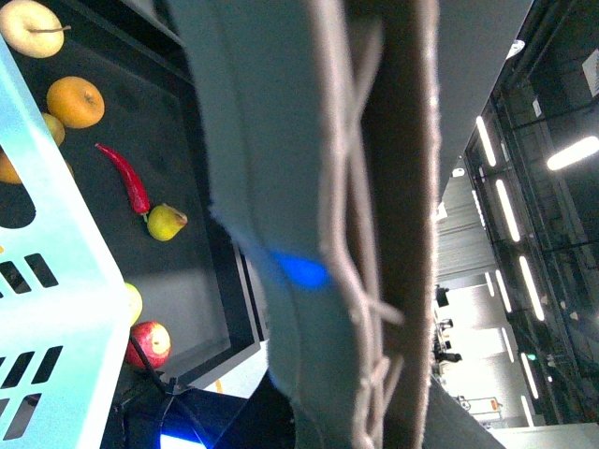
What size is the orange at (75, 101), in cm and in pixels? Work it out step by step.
Physical size ≈ 8.0 cm
Edges: (75, 77), (75, 127)
Size in pixels = 127 - 77 = 50 px
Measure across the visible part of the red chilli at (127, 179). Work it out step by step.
Physical size ≈ 13.8 cm
Edges: (108, 147), (147, 212)
Size in pixels = √((147 - 108)² + (212 - 147)²) = 76 px
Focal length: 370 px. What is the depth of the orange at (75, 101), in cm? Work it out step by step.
Distance from the camera = focal length · physical size / size in pixels = 370 · 8.0 / 50 = 59.2 cm
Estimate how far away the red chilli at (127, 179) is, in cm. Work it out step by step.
Distance from the camera = focal length · physical size / size in pixels = 370 · 13.8 / 76 = 67.2 cm
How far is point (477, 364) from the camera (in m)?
0.08
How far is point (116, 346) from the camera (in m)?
0.23
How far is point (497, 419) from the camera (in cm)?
7.3
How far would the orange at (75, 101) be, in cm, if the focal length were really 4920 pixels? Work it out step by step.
Distance from the camera = focal length · physical size / size in pixels = 4920 · 8.0 / 50 = 787.2 cm
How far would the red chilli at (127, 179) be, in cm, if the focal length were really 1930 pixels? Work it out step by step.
Distance from the camera = focal length · physical size / size in pixels = 1930 · 13.8 / 76 = 350.4 cm
